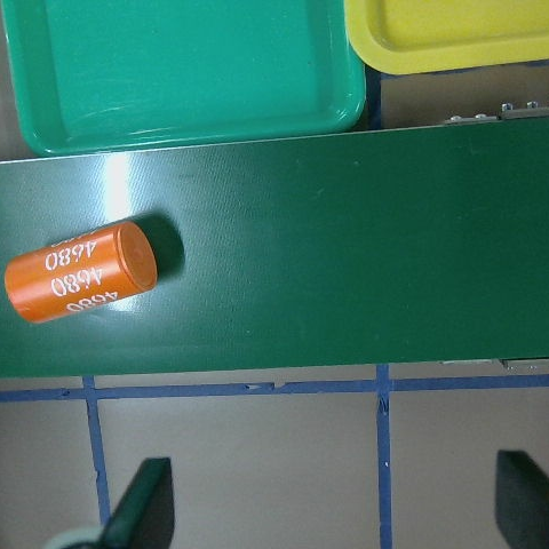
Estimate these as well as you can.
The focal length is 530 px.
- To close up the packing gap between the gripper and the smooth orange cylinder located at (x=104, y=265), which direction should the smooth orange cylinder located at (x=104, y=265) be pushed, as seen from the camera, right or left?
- Right.
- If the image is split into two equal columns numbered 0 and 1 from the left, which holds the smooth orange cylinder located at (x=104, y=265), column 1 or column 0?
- Column 0.
